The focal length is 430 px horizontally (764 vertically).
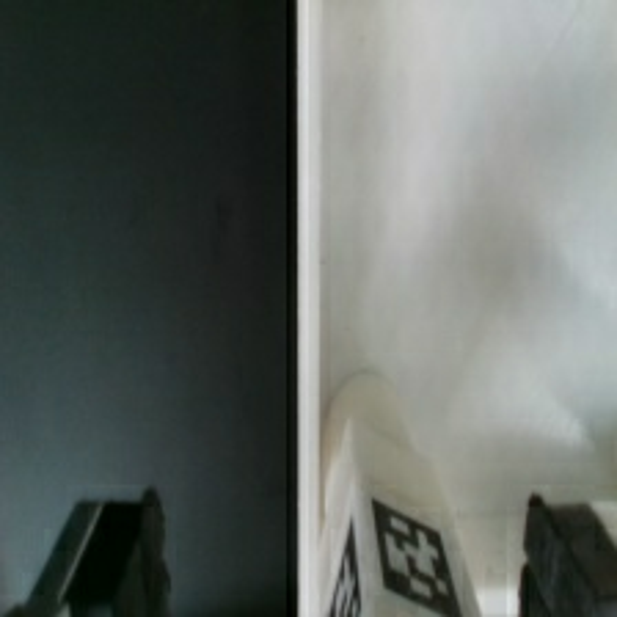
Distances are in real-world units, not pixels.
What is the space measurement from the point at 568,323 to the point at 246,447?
0.124 meters

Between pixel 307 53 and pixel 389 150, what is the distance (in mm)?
33

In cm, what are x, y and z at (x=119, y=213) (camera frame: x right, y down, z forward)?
(-6.8, -1.8, 15.5)

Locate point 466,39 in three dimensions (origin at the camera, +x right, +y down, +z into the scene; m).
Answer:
(0.050, -0.049, 0.143)

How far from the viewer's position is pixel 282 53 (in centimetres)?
14.6

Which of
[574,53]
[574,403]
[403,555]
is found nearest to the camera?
[403,555]

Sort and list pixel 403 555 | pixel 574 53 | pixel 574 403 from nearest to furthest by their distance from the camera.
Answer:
pixel 403 555 < pixel 574 53 < pixel 574 403

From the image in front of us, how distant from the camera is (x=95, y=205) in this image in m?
0.154

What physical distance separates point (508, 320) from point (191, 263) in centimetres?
11.7

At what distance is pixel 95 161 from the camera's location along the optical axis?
0.497 ft

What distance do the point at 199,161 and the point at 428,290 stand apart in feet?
0.281

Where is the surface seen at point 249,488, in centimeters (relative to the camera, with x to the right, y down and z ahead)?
(-2.6, 4.2, 17.5)

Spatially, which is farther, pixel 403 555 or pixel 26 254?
pixel 26 254

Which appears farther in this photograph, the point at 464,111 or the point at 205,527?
the point at 205,527

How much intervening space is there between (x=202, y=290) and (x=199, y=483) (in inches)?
1.79

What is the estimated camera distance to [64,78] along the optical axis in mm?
147

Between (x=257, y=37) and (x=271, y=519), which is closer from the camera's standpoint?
(x=257, y=37)

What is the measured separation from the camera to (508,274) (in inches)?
6.21

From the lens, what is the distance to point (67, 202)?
15.4 centimetres

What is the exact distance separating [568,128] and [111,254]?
0.162m

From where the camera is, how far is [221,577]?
0.598ft

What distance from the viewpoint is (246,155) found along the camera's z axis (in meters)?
0.152

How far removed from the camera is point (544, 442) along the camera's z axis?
170mm
